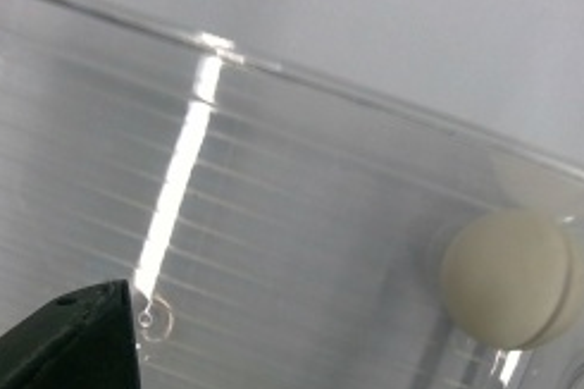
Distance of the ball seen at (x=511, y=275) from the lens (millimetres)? 135 mm from the camera.
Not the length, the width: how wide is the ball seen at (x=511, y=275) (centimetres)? 4 cm wide.
